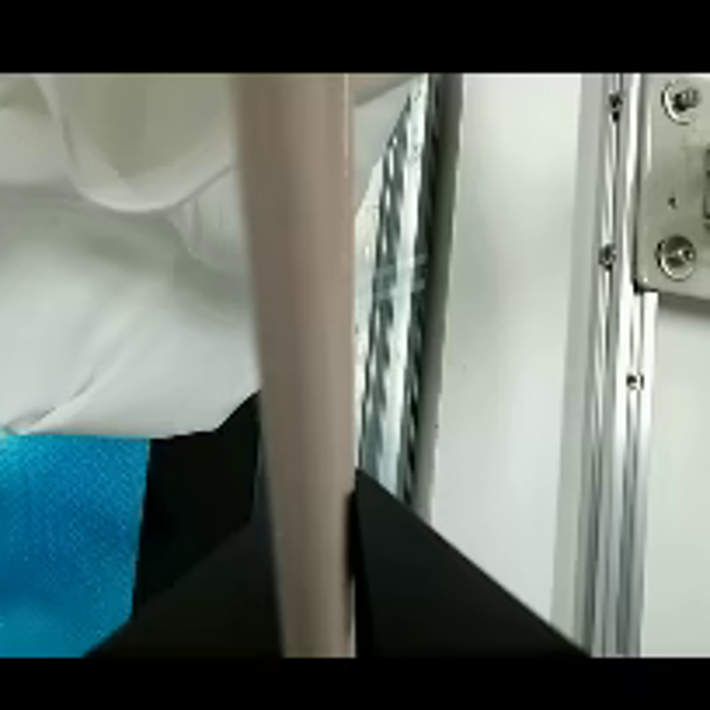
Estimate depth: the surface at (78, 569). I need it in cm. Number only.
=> 28.7
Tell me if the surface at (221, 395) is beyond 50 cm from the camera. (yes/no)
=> No.
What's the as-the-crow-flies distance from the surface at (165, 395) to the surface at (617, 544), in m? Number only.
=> 0.199
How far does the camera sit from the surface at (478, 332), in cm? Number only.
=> 34.9
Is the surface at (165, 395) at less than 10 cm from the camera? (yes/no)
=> No.
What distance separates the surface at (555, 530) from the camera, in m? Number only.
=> 0.353
